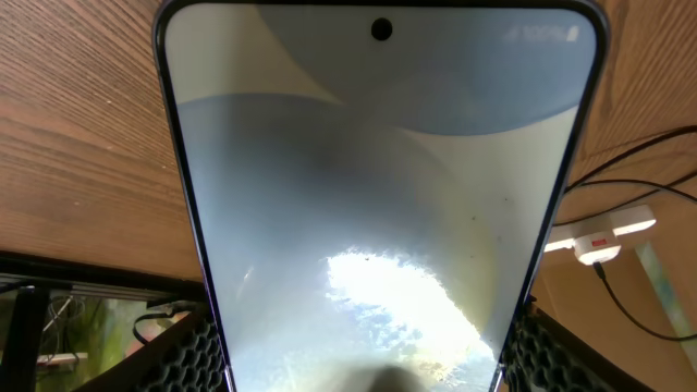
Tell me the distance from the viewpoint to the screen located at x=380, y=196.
Estimated at 7.7 centimeters.
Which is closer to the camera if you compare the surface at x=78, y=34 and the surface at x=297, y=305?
The surface at x=297, y=305 is nearer.
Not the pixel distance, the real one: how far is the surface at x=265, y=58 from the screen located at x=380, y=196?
About 3.6 centimeters, straight-line.
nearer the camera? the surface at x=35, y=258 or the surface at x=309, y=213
Closer: the surface at x=309, y=213
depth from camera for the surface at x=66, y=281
Somewhere near 35.2 centimeters.
